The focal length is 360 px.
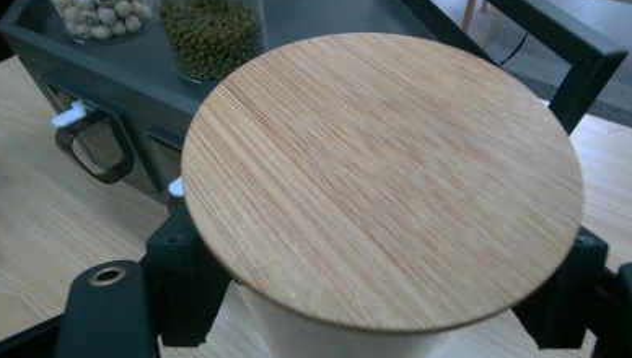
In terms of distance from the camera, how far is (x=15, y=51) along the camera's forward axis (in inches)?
9.85

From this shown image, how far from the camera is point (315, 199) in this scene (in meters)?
0.061

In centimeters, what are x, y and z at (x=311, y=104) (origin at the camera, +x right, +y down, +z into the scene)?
(-0.1, -1.6, 7.5)

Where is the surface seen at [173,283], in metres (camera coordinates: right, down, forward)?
(-0.028, 0.021, 0.072)

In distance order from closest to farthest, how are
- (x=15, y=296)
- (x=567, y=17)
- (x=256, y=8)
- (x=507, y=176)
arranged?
1. (x=507, y=176)
2. (x=567, y=17)
3. (x=256, y=8)
4. (x=15, y=296)

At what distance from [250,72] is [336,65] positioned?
20 mm

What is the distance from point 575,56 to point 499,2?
63 millimetres

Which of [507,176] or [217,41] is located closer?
[507,176]

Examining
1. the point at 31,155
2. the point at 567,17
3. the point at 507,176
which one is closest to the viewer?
the point at 507,176

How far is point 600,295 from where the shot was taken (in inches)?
2.56

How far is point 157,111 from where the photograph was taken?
19.5 cm

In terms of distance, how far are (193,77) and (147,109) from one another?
0.138 feet

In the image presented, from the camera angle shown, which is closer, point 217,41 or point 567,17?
point 567,17

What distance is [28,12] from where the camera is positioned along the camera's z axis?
0.878 feet

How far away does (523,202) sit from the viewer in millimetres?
59

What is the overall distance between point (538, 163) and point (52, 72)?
291mm

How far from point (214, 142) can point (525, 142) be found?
6.0cm

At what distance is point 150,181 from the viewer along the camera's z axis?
0.877ft

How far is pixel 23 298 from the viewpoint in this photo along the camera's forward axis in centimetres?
27.8

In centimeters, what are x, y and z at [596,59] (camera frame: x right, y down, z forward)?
(11.8, -5.0, 14.3)

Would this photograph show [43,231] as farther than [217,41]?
Yes

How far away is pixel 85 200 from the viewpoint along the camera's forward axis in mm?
336

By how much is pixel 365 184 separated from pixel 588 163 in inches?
15.00
